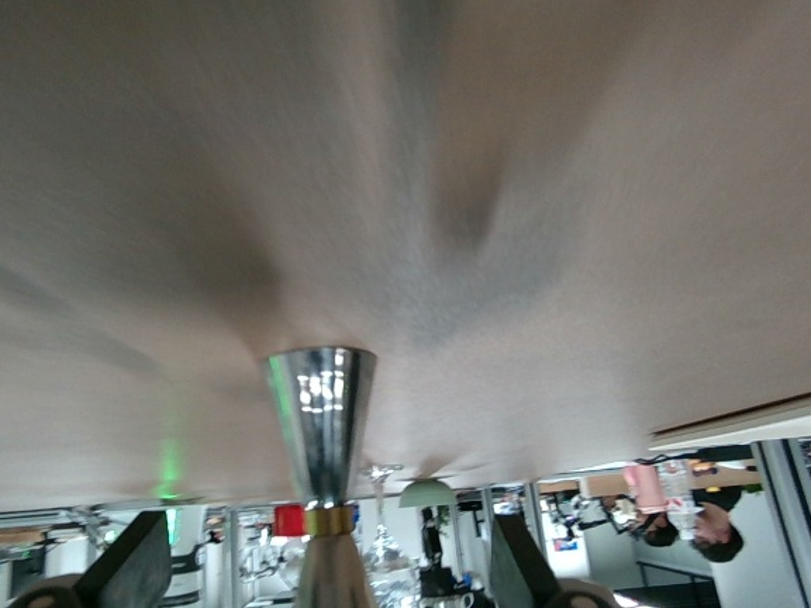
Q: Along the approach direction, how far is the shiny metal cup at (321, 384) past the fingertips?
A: The shiny metal cup at (321, 384) lies ahead of the gripper tips, along the gripper axis, by 16 mm.
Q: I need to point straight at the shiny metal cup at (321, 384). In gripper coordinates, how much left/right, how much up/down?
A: In the gripper's own frame, pointing the fingers straight at the shiny metal cup at (321, 384) calls for a shift of 4 mm to the left and 46 mm up.
